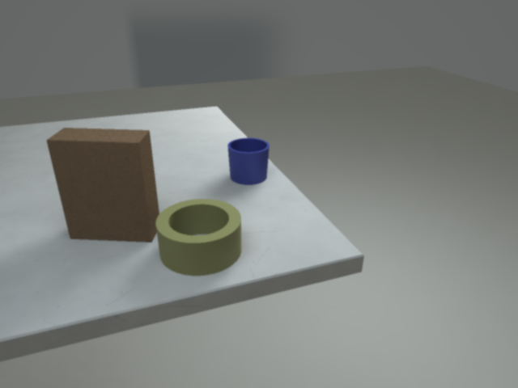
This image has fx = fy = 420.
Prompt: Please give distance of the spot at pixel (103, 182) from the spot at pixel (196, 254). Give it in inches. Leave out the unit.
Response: 6.0

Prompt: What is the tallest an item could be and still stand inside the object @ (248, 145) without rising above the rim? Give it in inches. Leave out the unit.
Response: 2.3

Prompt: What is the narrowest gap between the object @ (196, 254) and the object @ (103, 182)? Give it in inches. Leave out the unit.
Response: 0.7

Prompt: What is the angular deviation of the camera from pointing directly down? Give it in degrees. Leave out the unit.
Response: 62

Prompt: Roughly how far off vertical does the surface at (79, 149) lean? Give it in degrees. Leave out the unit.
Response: 0

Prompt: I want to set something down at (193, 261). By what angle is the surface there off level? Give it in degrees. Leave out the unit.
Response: 90

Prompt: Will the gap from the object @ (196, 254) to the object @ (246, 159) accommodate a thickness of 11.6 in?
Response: no

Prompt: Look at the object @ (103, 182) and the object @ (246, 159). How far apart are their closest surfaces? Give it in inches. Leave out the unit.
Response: 6.6

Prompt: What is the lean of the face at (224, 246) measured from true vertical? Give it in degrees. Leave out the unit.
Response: 0

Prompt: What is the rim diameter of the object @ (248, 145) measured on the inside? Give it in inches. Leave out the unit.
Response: 2.5

